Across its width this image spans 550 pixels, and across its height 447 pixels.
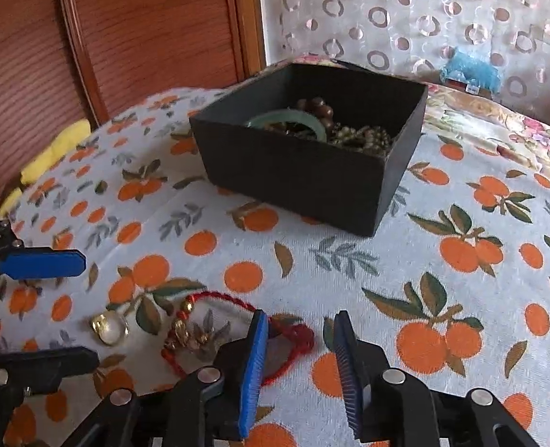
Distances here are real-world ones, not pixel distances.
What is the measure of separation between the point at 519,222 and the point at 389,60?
1.94 meters

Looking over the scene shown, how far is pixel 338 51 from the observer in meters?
1.80

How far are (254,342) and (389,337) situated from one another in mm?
68

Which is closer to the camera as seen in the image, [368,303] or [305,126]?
[368,303]

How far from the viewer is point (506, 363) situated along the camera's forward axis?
0.10 metres

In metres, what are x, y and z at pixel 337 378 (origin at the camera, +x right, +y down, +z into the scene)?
(0.026, 0.067, 0.112)

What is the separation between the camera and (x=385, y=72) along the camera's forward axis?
172.2cm

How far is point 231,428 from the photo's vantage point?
0.195ft

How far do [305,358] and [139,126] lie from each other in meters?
0.34

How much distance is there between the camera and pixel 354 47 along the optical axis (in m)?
1.72

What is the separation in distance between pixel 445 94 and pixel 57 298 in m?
1.33

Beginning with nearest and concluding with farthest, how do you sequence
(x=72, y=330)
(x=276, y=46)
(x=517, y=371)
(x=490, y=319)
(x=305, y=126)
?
(x=517, y=371)
(x=490, y=319)
(x=72, y=330)
(x=305, y=126)
(x=276, y=46)

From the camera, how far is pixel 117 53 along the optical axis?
71.9cm

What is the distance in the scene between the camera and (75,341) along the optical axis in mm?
137

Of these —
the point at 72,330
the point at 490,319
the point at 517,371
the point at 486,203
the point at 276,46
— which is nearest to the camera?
the point at 517,371

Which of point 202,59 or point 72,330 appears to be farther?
point 202,59

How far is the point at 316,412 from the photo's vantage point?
0.10m

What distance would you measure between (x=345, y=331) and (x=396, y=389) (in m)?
0.04

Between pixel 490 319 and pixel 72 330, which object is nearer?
pixel 490 319

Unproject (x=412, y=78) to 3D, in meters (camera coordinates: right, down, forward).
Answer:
(0.886, -0.994, 1.640)

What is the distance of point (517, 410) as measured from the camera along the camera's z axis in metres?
0.08

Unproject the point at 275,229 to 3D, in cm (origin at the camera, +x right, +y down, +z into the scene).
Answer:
(0.0, 0.4, 17.7)

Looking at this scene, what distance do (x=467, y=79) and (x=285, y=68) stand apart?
1.74 m
